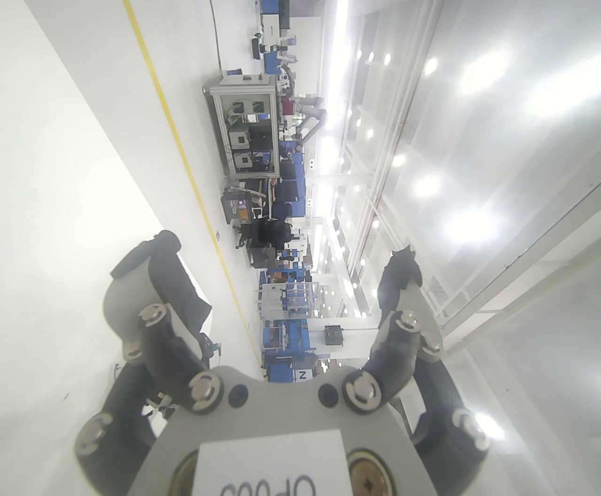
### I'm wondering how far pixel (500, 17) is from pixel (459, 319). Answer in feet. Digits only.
16.4

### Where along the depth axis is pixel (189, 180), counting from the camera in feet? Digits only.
7.1

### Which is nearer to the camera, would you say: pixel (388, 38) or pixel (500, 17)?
pixel (500, 17)

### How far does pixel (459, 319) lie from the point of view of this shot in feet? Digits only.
14.9

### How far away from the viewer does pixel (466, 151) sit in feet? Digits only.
11.2

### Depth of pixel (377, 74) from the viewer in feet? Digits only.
16.2

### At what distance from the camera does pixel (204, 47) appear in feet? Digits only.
8.1

